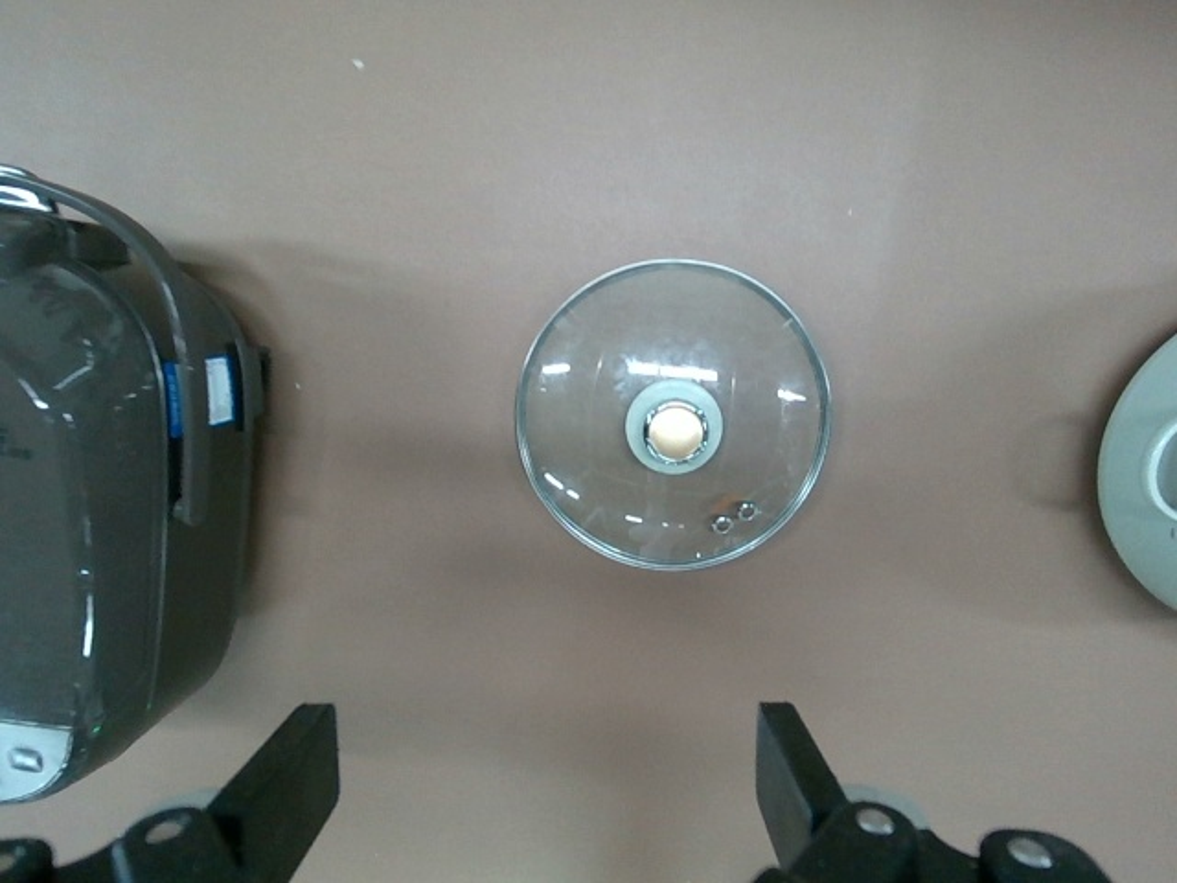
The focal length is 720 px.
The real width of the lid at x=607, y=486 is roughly 24.1 centimeters.
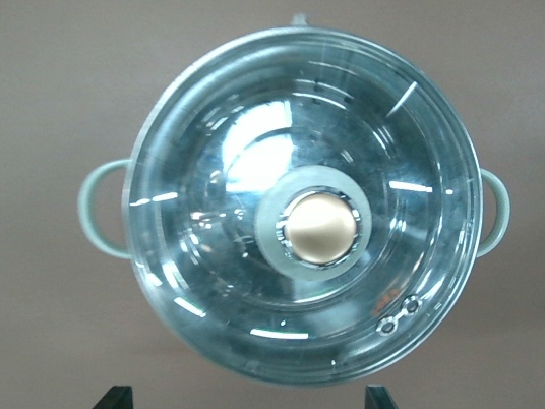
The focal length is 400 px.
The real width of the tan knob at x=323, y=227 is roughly 3.9 centimeters.
